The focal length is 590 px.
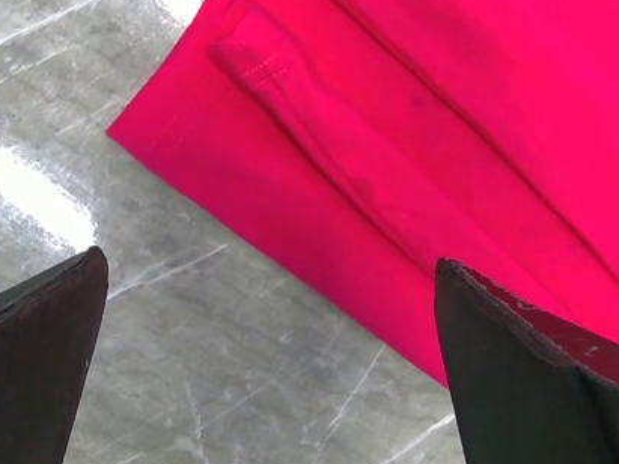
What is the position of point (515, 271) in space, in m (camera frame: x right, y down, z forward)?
(0.092, 0.018, 0.268)

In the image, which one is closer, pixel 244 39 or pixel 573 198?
pixel 244 39

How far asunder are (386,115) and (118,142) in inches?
4.21

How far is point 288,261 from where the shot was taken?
246 millimetres

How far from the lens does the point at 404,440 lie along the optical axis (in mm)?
278

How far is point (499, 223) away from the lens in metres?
0.26

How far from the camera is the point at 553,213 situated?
0.869 feet

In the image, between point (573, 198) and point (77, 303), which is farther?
point (573, 198)

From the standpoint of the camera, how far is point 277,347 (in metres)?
0.26

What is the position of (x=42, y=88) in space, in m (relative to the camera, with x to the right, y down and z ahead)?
(-0.099, -0.053, 0.213)

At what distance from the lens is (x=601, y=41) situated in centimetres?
25.1

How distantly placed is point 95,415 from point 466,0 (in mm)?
228

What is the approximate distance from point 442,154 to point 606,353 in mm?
168

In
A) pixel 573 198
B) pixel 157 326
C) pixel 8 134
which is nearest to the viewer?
pixel 8 134

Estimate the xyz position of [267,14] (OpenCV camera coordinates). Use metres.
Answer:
(-0.016, -0.084, 0.222)

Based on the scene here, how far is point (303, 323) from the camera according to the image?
255 mm

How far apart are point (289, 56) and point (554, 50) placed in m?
0.11

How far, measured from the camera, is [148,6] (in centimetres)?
21.4

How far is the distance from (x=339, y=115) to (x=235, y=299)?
87 millimetres

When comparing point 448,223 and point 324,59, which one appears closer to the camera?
point 324,59

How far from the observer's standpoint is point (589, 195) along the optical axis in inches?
10.46

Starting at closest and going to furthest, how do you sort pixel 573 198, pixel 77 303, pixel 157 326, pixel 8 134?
pixel 77 303
pixel 8 134
pixel 157 326
pixel 573 198

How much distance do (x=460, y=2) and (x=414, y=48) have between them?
2.7 centimetres
